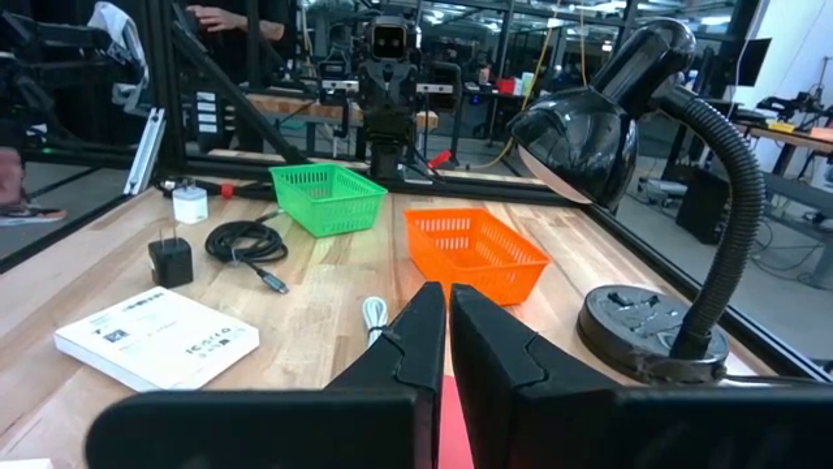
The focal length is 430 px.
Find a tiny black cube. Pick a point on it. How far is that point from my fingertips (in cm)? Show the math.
Where the fingertips would meet: pixel (455, 303), depth ~ 10.9 cm
Tiny black cube: pixel (169, 252), depth ~ 39.7 cm
Forward = object depth - fingertip depth = 39.7 - 10.9 = 28.8 cm
Right of the fingertips ~ -24.1 cm
Down from the fingertips ~ 0.1 cm
Distance = sqrt(forward**2 + right**2 + down**2) = sqrt(28.8**2 + (-24.1)**2 + 0.1**2) = 37.6 cm
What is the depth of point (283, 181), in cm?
58.4
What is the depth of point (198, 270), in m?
0.443
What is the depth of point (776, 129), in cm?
284.1
